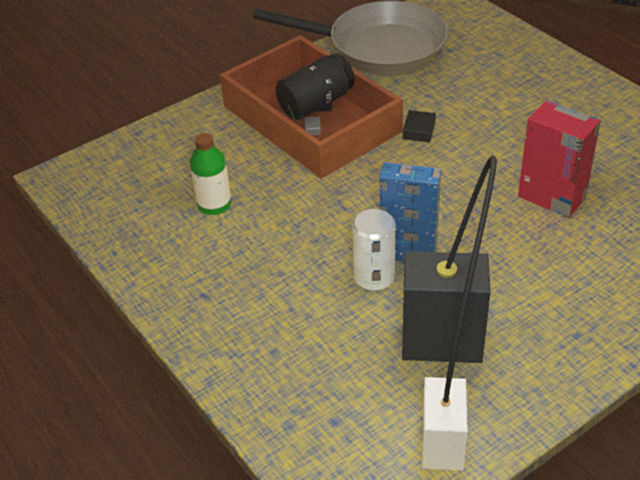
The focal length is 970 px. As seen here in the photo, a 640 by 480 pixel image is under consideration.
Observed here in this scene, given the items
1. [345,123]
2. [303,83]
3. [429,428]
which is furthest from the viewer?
[345,123]

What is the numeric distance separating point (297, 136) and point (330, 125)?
0.436 ft

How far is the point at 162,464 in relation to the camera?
2.273m

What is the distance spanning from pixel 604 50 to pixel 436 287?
2.353m

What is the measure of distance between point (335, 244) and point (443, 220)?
191 mm

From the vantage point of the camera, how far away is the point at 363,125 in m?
1.749

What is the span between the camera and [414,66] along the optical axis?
1953mm

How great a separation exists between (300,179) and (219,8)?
2152mm

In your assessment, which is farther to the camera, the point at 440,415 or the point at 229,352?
the point at 229,352

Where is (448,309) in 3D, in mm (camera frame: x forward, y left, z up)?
(1357, -179, -97)

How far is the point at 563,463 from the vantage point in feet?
7.306

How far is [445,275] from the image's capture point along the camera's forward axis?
1344mm

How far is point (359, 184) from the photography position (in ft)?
5.692

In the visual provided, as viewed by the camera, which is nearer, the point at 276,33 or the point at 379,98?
the point at 379,98

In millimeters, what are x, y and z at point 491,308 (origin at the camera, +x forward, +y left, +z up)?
(1511, -266, -106)

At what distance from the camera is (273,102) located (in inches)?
75.52

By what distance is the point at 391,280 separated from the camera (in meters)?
1.548
